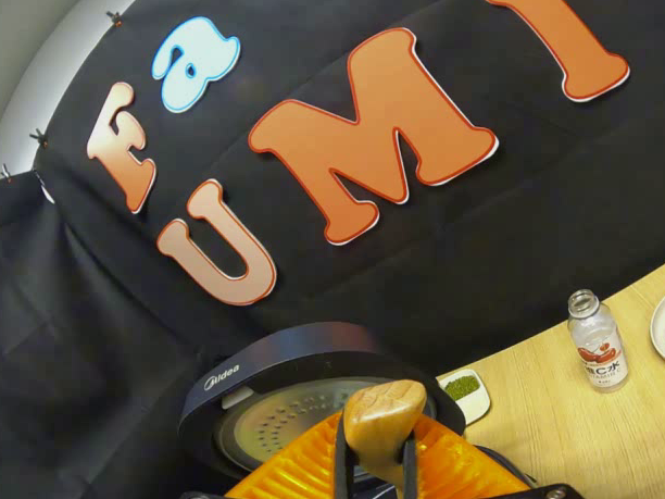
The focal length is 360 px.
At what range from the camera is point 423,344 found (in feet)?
2.241

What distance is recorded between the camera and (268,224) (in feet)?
2.251

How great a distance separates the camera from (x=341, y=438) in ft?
0.361

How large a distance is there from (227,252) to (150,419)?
603 millimetres

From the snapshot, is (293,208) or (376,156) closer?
(376,156)

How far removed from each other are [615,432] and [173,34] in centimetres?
112.2

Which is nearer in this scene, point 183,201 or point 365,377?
point 365,377

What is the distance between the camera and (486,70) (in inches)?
17.22

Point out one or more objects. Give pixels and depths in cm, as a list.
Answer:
- wooden spoon (384, 424): 10.5 cm
- rice cooker (280, 379): 20.3 cm
- bottle (598, 341): 31.1 cm
- small dish (463, 390): 55.5 cm

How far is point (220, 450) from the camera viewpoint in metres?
0.230

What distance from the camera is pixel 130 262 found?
0.966 metres

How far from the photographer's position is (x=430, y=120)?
502 mm

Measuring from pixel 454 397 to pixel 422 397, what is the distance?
53.1 cm

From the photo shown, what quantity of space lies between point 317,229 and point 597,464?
62.7cm

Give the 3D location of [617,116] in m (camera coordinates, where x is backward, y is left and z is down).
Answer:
(-0.385, -0.456, -0.255)

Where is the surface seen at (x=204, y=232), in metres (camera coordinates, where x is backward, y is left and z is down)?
(-0.777, 0.301, -0.047)

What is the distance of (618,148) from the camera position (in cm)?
40.5

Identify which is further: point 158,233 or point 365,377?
point 158,233
